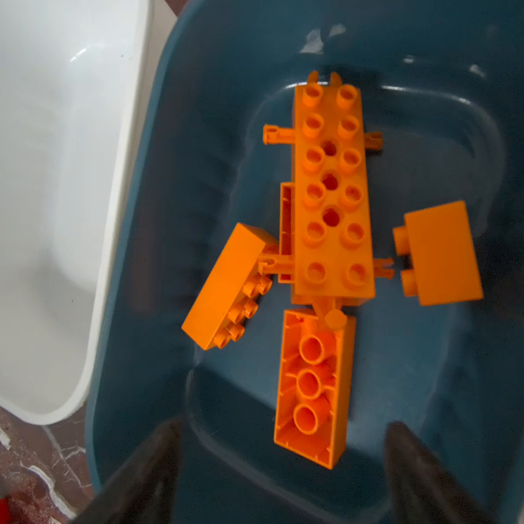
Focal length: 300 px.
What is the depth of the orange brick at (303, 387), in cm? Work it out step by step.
Real span ≈ 3.6 cm
Edge pixels: (278, 385), (350, 391)
Apparent span = √((350 − 278)² + (391 − 385)²) = 72 px
Depth = focal length × real span / apparent span = 300 × 3.6 / 72 = 15.0 cm
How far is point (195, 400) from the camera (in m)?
0.195
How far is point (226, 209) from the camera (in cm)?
18.5
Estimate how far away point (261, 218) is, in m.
0.180
